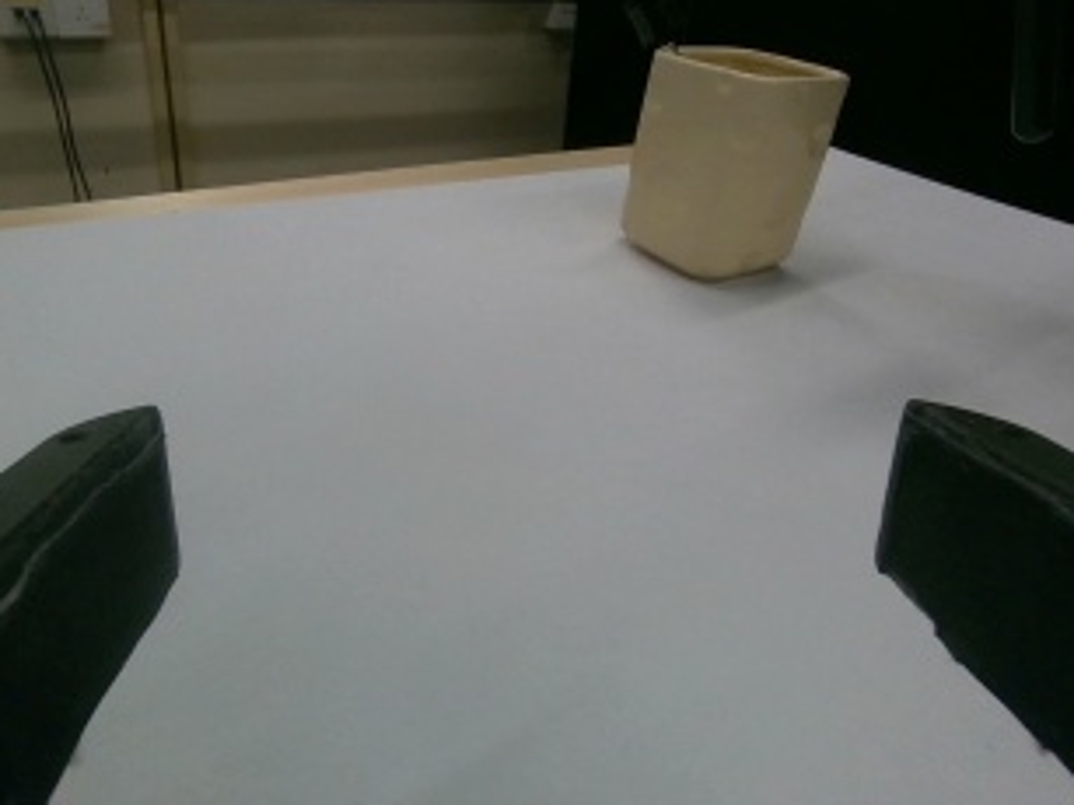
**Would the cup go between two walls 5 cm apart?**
Nope.

